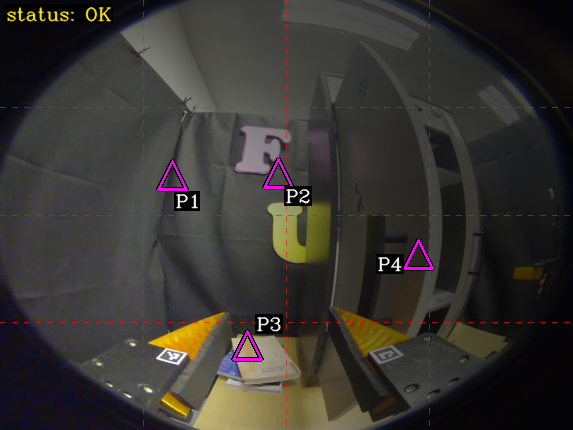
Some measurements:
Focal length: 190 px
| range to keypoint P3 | 51.8 centimetres |
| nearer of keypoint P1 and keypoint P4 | Keypoint P4 |
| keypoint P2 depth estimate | 93.4 centimetres |
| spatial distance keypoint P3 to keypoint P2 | 87.6 centimetres |
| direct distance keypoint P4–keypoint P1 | 95.0 centimetres |
